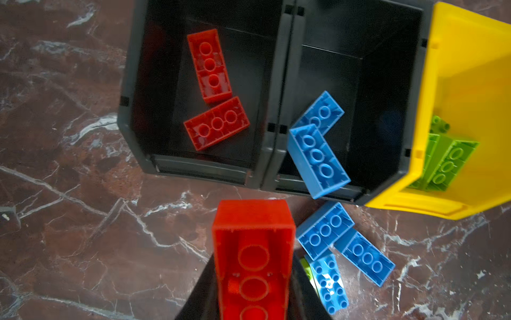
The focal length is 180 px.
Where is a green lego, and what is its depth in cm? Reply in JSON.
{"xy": [453, 152], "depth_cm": 19.8}
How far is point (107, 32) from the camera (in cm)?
20.5
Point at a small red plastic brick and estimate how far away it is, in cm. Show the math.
Pixel: (203, 41)
Edge pixels: (195, 70), (224, 62)
Size in the image = √((224 - 195)² + (70 - 62)²) = 30 px
True size ≈ 3.2 cm
Distance from the camera = focal length × true size / size in the image = 180 × 3.2 / 30 = 19.2 cm
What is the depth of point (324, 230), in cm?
21.3
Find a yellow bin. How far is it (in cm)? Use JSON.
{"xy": [465, 87], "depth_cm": 20.5}
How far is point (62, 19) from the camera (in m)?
0.201
